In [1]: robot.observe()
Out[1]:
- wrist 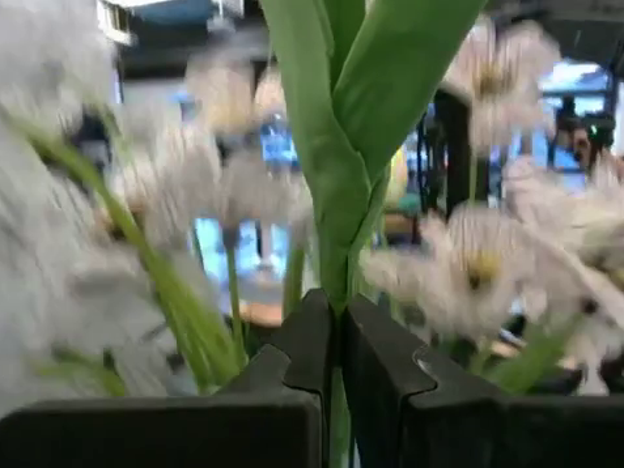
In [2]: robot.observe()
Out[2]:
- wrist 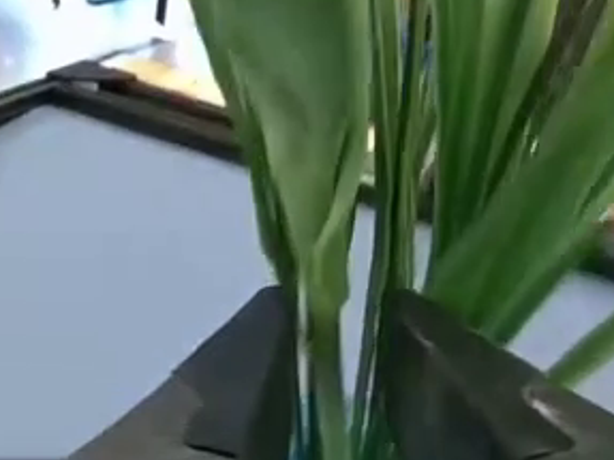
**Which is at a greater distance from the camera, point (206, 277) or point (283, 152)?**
Point (206, 277).

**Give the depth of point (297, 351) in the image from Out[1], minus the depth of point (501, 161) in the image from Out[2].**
-3.3 cm.

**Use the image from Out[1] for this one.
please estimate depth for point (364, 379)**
Approx. 7.8 cm.

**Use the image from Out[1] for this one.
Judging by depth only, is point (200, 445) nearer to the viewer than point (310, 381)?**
Yes.

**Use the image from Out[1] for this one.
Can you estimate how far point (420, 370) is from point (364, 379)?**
Approx. 1.6 cm.

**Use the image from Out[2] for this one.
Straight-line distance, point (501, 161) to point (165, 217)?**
Approx. 37.9 cm.

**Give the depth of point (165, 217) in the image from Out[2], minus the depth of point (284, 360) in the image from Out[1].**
39.4 cm.

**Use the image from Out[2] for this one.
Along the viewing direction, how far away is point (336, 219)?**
Approx. 10.0 cm.

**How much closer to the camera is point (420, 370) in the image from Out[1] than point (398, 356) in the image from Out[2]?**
2.6 cm.

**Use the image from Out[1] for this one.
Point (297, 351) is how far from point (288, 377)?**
Approx. 0.9 cm.

